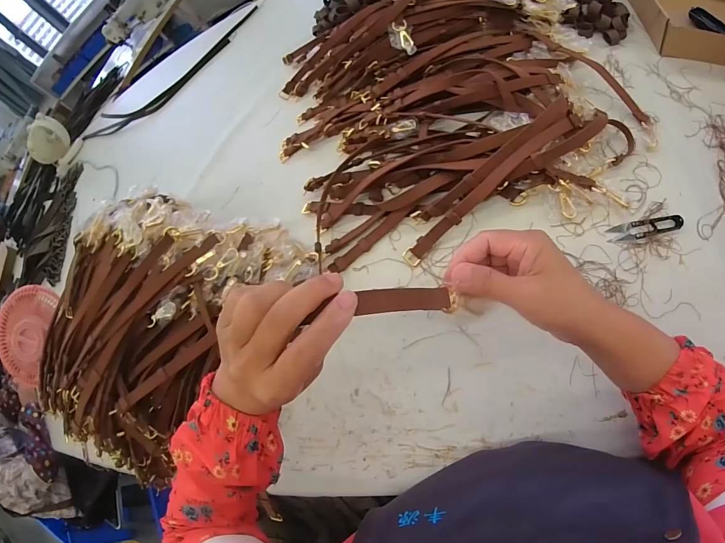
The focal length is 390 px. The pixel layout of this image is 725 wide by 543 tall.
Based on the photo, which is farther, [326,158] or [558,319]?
[326,158]

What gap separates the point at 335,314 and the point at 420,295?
79mm

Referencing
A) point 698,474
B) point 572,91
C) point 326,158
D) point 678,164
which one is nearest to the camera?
point 698,474

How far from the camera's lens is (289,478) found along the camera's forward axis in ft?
1.451

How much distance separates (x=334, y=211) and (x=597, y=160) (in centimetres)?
36.0

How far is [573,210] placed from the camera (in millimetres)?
401

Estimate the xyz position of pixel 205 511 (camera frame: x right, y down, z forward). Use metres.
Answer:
(-0.153, 0.210, 0.279)

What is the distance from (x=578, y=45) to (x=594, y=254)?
1.084 ft

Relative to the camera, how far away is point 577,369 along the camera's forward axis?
0.351 m

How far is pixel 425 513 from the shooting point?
255mm

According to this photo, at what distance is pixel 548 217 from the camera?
42.0cm

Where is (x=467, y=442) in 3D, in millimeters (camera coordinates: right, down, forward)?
(110, 186, 378)

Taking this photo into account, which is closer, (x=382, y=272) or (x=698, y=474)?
(x=698, y=474)

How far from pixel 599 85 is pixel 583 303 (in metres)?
0.385

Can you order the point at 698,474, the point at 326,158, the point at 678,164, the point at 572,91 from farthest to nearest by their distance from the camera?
1. the point at 326,158
2. the point at 572,91
3. the point at 678,164
4. the point at 698,474

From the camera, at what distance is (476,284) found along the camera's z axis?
0.283 m

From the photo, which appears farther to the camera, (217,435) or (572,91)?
(572,91)

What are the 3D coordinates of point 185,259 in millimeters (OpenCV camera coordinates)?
(-235, -18, 470)

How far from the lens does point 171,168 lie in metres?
0.774

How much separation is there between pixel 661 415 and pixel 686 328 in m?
0.149

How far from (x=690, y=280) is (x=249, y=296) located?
446 millimetres

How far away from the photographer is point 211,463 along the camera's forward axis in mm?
263

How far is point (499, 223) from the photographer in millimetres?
443
